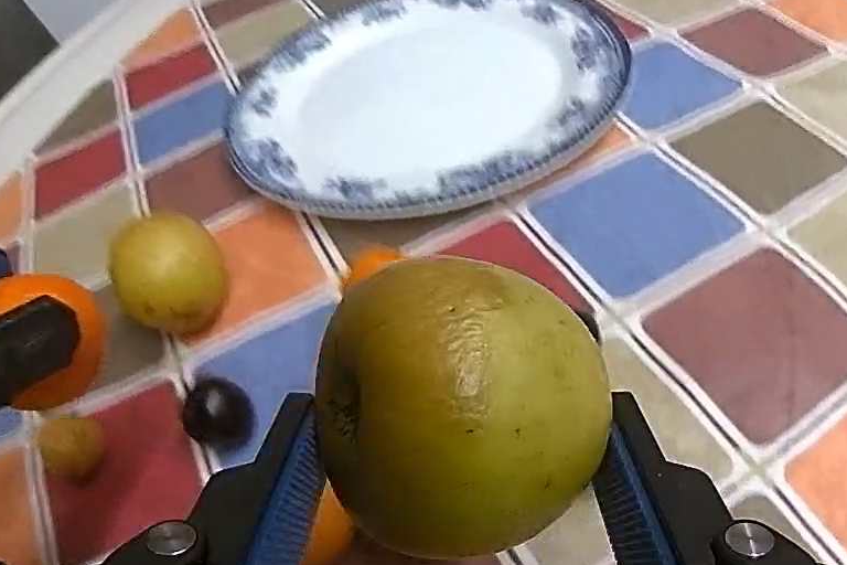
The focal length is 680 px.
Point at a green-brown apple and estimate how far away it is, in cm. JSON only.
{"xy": [465, 411], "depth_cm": 9.0}
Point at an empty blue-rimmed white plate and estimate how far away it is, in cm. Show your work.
Position in the image: (272, 151)
Opposite edges: (223, 132), (631, 70)
Size in pixels = √((631 - 223)² + (132 - 70)²) = 413 px
Real size ≈ 21.3 cm
Depth = focal length · real size / size in pixels = 680 · 21.3 / 413 = 35.1 cm
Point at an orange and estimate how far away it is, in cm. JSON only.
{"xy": [92, 337], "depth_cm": 15.0}
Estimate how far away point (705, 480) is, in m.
0.086
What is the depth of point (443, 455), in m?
0.089
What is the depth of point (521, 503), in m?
0.090
